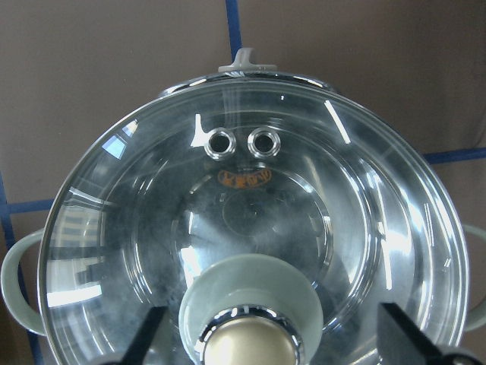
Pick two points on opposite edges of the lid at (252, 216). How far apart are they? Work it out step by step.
True span ≈ 21.7 cm
Edge pixels: (48, 218), (456, 216)
Span in pixels = √((456 − 48)² + (218 − 216)²) = 408 px
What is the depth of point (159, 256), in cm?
24.6
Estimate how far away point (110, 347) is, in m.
0.220
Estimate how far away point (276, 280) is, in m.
0.159
